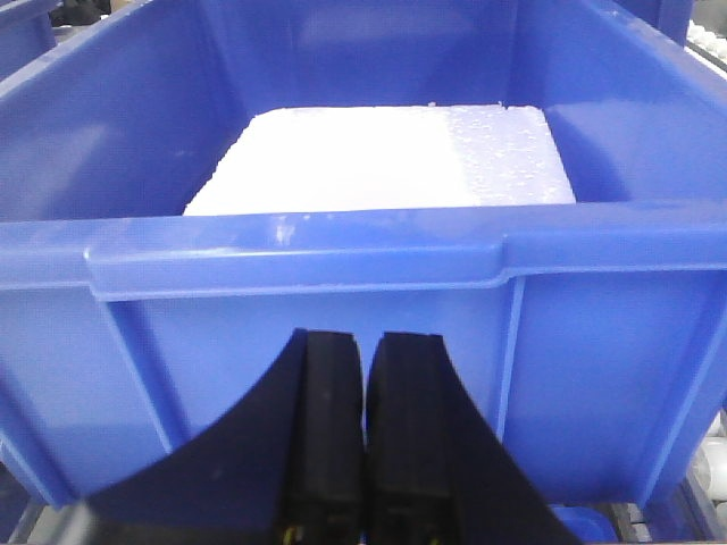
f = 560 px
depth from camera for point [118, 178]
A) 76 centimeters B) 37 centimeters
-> B
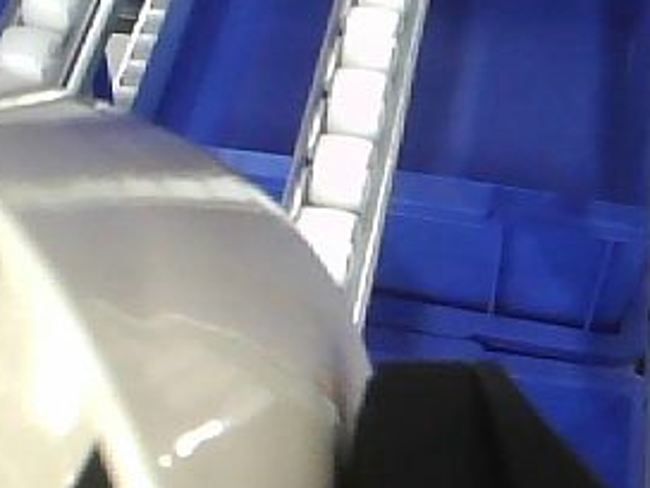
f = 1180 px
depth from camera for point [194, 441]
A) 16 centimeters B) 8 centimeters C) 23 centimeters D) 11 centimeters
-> B
